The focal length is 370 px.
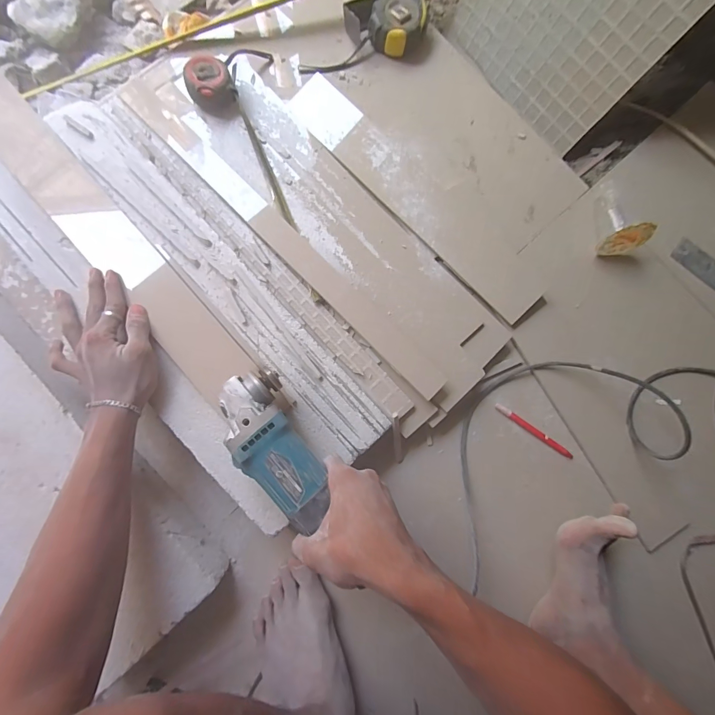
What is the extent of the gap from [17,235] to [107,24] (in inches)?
19.98

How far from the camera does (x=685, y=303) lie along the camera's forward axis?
0.577m

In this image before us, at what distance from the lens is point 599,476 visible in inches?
20.67

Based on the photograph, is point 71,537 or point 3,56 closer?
point 71,537

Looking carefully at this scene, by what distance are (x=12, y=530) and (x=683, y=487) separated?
86.5 centimetres

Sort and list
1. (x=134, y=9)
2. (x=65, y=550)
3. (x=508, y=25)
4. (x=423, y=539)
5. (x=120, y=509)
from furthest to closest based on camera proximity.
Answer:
(x=134, y=9)
(x=508, y=25)
(x=423, y=539)
(x=120, y=509)
(x=65, y=550)

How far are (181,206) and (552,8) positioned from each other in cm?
59.2

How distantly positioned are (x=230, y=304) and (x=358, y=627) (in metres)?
0.453

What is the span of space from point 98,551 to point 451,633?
12.48 inches

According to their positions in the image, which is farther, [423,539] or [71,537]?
[423,539]

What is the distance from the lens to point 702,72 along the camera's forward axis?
0.608 metres

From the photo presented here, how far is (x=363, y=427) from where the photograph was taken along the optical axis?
0.461 m

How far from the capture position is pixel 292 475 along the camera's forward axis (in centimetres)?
36.2

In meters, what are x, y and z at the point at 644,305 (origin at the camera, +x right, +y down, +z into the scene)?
(0.441, -0.079, 0.570)

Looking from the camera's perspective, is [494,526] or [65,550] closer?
[65,550]

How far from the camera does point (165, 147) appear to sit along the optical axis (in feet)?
1.670

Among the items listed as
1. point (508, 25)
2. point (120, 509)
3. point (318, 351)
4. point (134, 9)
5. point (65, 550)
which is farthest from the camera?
point (134, 9)

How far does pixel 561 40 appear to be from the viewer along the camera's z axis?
54.4cm

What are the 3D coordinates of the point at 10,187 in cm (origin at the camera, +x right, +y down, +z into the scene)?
(-43.1, -21.0, 46.1)

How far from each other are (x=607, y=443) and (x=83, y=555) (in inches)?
24.81

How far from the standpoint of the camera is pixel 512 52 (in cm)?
58.7

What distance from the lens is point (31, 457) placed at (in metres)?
0.433

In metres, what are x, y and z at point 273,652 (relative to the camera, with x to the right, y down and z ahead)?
(-0.105, 0.371, 0.466)
